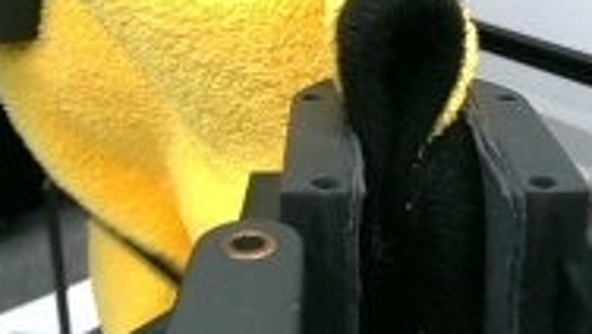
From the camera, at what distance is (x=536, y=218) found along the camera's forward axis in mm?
75

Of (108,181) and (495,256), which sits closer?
(495,256)

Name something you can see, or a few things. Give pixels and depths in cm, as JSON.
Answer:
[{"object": "yellow cloth", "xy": [193, 45], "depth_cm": 13.0}, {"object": "towel", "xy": [404, 92], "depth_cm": 9.6}]

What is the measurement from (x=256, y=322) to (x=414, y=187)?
3.9 cm

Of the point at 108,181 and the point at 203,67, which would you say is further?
the point at 108,181

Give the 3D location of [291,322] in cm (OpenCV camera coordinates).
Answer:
(0.0, 1.3, 5.8)

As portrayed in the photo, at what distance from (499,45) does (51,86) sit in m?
1.004

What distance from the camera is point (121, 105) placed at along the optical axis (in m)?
0.160

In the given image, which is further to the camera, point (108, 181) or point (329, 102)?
point (108, 181)

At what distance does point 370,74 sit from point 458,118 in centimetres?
1.4

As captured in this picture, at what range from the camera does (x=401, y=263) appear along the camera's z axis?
92mm

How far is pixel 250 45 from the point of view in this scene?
12.4cm

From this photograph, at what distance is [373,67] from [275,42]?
3.3 centimetres

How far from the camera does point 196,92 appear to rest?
0.137 m

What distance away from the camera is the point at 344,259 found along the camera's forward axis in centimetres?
7.7

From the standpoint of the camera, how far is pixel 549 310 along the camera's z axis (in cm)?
7.9

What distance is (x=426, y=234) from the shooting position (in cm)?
8.9

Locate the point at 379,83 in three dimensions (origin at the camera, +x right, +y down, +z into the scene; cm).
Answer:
(1.2, -1.2, 9.4)
